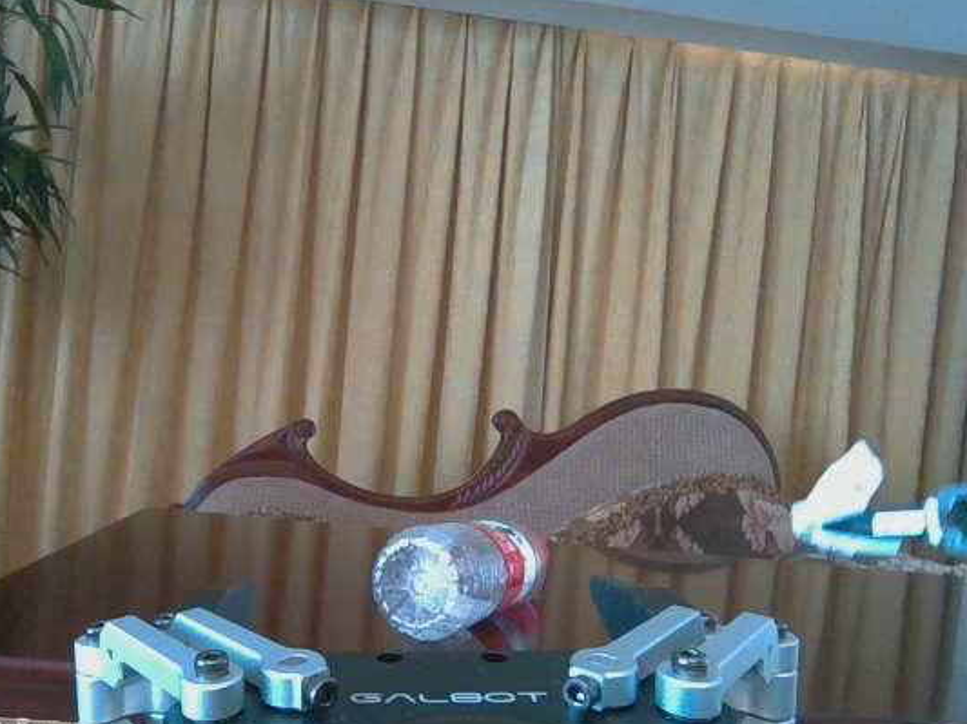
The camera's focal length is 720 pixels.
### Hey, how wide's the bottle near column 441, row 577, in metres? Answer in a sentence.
To grasp the bottle near column 441, row 577, the gripper must open about 0.06 metres.

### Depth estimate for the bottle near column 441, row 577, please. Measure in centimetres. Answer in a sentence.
Along the camera's viewing axis, the bottle near column 441, row 577 is 40 centimetres out.

